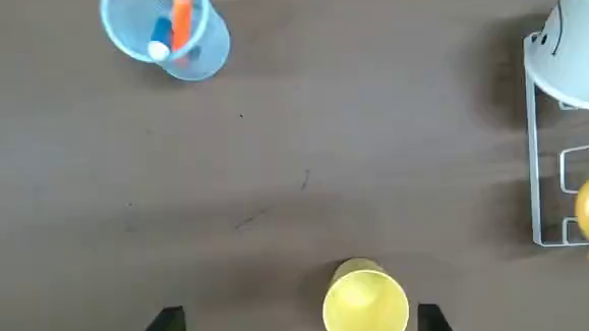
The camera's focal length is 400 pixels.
Question: Estimate how much forward motion is left before the fingertips draw even with the yellow IKEA cup. In centimetres, please.
Answer: Close to 22.9 centimeters.

Question: does the gripper need to shift left to line up with the yellow IKEA cup
Answer: No.

